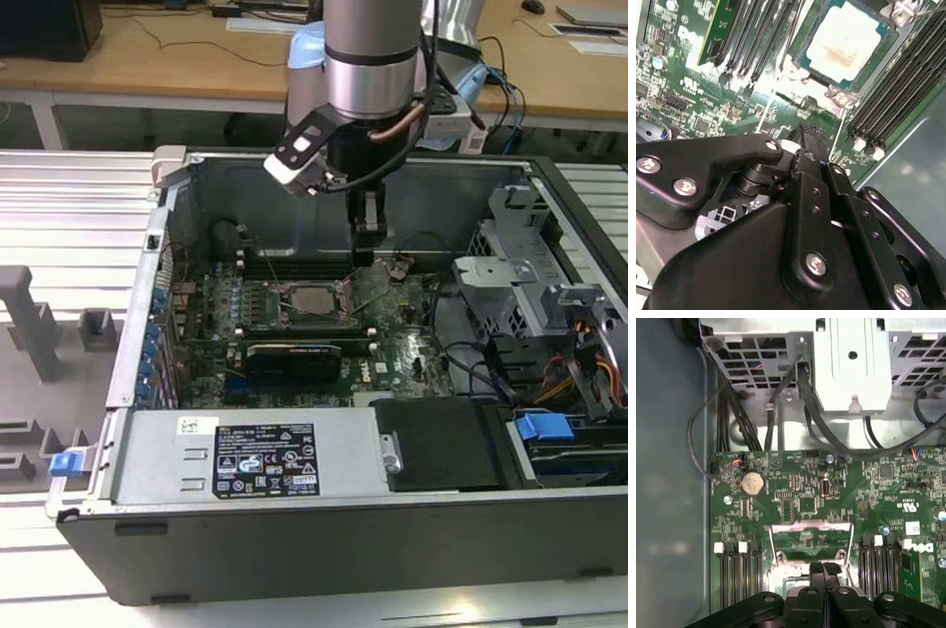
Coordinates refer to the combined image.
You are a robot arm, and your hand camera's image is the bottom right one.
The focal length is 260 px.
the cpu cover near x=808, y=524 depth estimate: 0.23 m
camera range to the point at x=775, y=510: 0.23 m
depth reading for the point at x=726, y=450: 0.25 m
